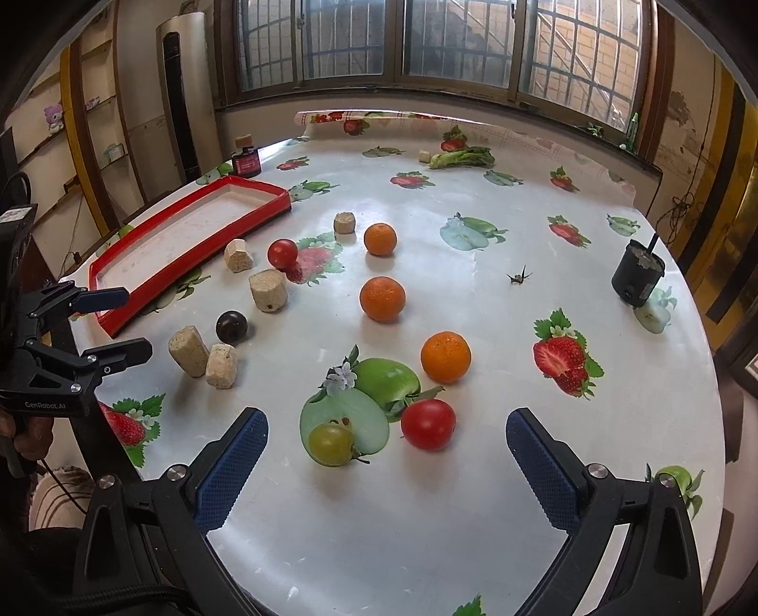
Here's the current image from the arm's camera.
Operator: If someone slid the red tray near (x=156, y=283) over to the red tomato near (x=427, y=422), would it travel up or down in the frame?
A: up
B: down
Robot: B
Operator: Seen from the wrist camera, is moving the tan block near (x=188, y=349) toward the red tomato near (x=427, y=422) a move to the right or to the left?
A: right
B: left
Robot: A
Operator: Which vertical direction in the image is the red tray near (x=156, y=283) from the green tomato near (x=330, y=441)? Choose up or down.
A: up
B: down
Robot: A
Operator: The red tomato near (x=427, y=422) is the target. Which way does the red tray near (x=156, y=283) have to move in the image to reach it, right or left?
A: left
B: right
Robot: B
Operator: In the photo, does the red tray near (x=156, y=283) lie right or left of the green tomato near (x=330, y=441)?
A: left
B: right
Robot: A
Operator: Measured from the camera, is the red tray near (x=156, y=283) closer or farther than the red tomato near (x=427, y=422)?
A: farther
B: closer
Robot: A
